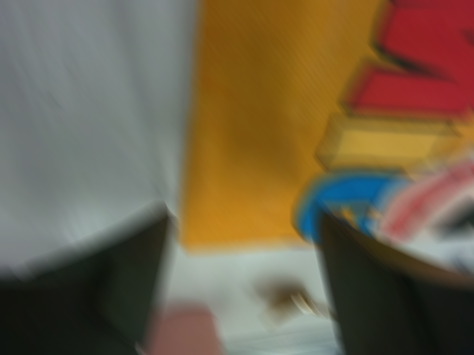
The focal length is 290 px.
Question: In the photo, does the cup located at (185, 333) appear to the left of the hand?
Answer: Yes

